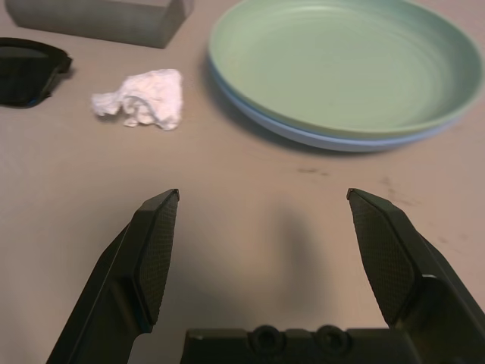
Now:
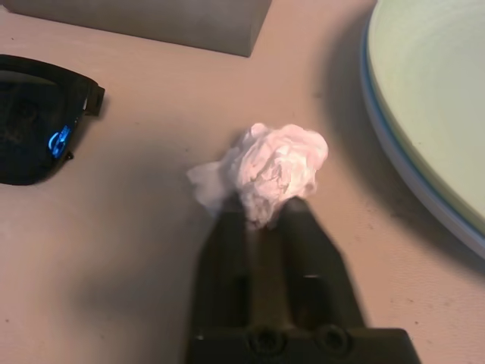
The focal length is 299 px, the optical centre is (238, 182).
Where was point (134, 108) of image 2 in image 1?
[91, 74]
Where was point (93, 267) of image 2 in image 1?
[57, 143]
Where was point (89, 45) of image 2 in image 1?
[67, 43]
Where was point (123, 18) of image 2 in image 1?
[89, 27]
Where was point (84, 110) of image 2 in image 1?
[59, 68]
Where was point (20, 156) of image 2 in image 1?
[20, 92]
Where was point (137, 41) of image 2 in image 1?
[98, 41]
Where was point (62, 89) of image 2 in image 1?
[47, 57]
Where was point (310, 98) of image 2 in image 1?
[195, 68]
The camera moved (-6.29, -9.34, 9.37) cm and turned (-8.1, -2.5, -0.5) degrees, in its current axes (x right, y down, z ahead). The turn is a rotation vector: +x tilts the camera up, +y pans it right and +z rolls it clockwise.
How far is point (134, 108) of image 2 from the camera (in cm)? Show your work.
Match in image 1: (91, 74)
Lens distortion: small
Without the rotation = (91, 74) rotated by (8.1, 2.5, 0.5) degrees = (99, 25)
Shift in y = 25 − 108 = -83 px
Pixels from centre = 25 − 182 = -157 px
Depth = (focal length × move down − pixels from centre × move ahead) ÷ shift = (299 × (-9.34) − (-157) × 9.37) ÷ (-83) = (-2792.66 − (-1471.09)) ÷ (-83) = -1321.57 ÷ (-83) = 15.9 cm
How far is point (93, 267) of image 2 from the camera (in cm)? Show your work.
Match in image 1: (57, 143)
Lens distortion: small
Without the rotation = (57, 143) rotated by (8.1, 2.5, 0.5) degrees = (70, 99)
Shift in y = 99 − 267 = -168 px
Pixels from centre = 99 − 182 = -83 px
Depth = (focal length × move down − pixels from centre × move ahead) ÷ shift = (299 × (-9.34) − (-83) × 9.37) ÷ (-168) = (-2792.66 − (-777.71)) ÷ (-168) = -2014.95 ÷ (-168) = 12.0 cm
